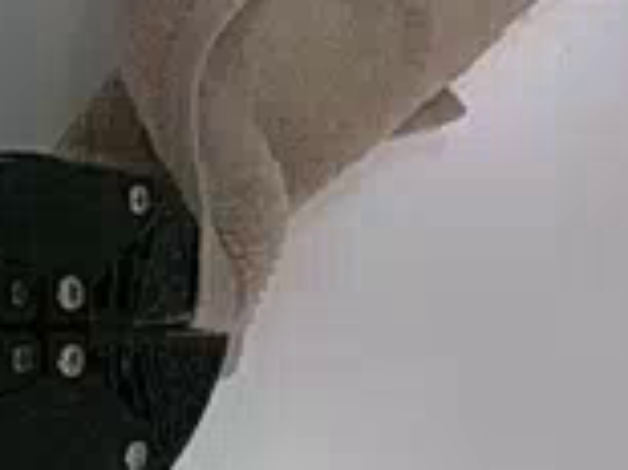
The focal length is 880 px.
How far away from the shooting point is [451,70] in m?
0.378

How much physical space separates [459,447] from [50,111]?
0.226m

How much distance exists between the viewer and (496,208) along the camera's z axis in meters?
0.420

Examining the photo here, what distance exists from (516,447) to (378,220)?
0.469ft

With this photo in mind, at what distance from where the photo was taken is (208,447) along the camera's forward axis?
337 millimetres

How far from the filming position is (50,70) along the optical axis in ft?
1.006

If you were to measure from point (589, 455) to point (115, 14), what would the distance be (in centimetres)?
32.4

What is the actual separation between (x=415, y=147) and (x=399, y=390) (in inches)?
4.22

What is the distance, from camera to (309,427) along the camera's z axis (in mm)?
361

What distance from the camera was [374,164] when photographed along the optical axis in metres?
0.379

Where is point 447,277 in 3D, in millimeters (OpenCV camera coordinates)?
(61, 19, 403)

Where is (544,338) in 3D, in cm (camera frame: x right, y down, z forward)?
(11.9, 5.3, 44.2)

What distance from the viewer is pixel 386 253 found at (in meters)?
0.382

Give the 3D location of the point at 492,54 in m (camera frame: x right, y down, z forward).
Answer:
(0.084, -0.085, 0.417)

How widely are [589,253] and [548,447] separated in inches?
4.23

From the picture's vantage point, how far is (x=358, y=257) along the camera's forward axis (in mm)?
374

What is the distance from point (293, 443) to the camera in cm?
35.7
